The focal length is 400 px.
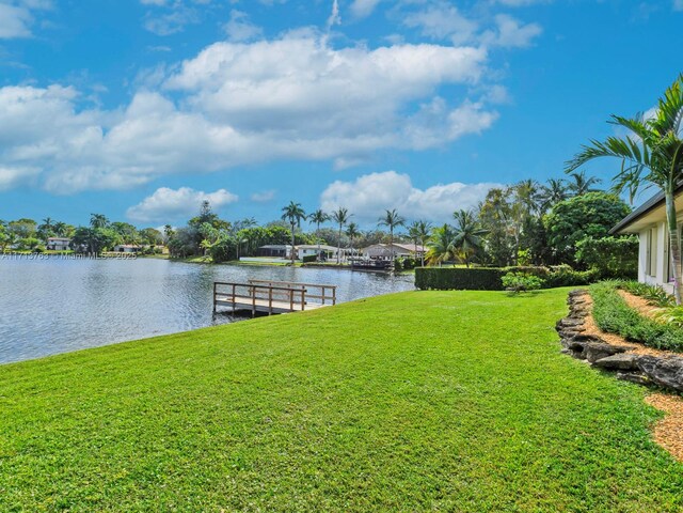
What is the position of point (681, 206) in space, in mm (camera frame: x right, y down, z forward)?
(7956, -1162, 9406)

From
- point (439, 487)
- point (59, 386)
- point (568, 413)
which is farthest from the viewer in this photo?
point (59, 386)

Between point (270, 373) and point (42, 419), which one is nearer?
point (42, 419)

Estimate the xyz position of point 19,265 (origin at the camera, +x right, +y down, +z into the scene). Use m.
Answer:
(-45.44, 1.28, 56.75)

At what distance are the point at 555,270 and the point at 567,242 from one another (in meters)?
8.90

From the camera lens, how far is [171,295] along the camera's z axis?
25.6 meters

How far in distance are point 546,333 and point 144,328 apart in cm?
1392

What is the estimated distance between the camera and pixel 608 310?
23.5 ft

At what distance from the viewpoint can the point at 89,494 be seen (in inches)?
131

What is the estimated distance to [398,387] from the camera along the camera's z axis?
17.4 ft

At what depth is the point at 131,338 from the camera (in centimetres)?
1370

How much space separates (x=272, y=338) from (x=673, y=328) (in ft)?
22.5

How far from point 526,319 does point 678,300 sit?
9.99 feet

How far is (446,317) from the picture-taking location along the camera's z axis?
1034 centimetres

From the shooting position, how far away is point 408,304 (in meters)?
14.2

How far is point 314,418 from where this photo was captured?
450 cm

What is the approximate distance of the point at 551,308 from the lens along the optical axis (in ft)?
35.6

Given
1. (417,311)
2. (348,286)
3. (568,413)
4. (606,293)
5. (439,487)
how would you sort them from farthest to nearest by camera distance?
1. (348,286)
2. (417,311)
3. (606,293)
4. (568,413)
5. (439,487)

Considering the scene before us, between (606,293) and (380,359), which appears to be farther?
(606,293)

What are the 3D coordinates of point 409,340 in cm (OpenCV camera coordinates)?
(133, 164, 788)

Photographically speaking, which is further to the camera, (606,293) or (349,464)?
(606,293)

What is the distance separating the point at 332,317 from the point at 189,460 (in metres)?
7.94

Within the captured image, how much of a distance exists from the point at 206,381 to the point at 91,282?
106 feet
